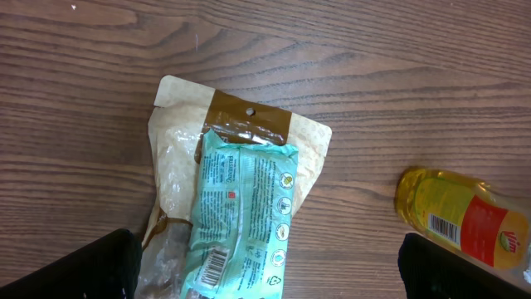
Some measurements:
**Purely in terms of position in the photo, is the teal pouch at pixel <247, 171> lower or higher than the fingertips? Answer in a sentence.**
The teal pouch at pixel <247, 171> is higher in the photo.

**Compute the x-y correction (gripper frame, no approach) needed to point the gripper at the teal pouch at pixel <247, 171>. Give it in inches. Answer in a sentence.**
To center the teal pouch at pixel <247, 171> on the tool axis, the gripper moves 0.5 inches left and 1.2 inches down.

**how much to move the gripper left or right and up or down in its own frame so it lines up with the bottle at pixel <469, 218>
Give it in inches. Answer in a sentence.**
The sideways and vertical offset from the gripper's axis to the bottle at pixel <469, 218> is 6.0 inches right and 2.4 inches down.

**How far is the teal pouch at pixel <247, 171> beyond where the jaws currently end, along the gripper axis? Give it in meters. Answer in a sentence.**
Along the tool axis, the teal pouch at pixel <247, 171> sits beyond the tool tip by 0.102 meters.

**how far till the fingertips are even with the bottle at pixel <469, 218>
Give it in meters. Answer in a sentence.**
The forward distance from the fingertips along the gripper's pointing direction to the bottle at pixel <469, 218> is 0.087 meters.

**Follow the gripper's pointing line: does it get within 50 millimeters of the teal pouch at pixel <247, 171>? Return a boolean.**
true

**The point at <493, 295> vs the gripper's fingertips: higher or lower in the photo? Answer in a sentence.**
The point at <493, 295> is lower in the photo.

